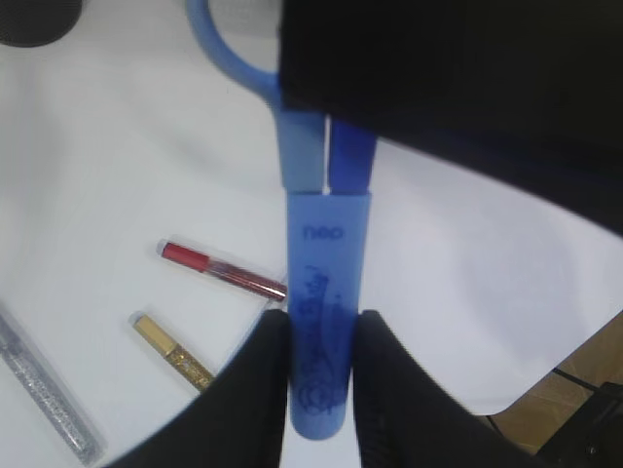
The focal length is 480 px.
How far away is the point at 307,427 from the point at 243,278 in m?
0.26

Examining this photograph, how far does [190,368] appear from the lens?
13.94 inches

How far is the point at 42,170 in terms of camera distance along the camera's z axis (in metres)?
0.33

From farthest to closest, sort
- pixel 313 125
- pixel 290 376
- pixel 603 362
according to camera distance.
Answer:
1. pixel 603 362
2. pixel 290 376
3. pixel 313 125

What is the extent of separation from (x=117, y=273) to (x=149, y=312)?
37 mm

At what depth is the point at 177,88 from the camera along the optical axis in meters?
0.37

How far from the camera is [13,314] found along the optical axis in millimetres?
324

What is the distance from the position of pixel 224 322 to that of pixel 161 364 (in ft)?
0.18

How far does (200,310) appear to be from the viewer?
369mm

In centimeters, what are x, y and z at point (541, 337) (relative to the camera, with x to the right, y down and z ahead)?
(23.2, 12.1, 49.0)

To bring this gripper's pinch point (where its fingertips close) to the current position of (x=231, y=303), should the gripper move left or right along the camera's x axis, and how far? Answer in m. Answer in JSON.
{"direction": "left", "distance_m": 0.066}

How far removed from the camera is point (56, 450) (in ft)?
1.08

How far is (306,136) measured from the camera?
95 mm

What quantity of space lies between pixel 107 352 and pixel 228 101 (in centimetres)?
20.8

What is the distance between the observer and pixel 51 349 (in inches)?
13.04

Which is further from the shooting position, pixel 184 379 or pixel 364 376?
pixel 184 379

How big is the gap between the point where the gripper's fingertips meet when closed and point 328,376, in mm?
9

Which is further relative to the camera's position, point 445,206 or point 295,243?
point 445,206

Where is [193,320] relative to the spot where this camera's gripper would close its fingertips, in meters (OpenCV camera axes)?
(-0.093, 0.046, 0.246)

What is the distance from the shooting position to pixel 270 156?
39.5cm

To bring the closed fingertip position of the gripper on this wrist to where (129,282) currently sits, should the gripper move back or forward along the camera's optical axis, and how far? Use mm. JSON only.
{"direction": "forward", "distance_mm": 231}

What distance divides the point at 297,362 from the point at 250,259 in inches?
10.85

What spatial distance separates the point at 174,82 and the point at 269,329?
309 mm

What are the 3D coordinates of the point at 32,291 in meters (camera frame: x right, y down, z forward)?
(-0.190, 0.050, 0.329)

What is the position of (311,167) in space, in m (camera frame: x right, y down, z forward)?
(0.000, -0.010, 0.097)

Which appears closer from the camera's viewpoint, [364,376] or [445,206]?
[364,376]

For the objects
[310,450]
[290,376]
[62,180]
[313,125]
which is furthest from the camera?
[310,450]
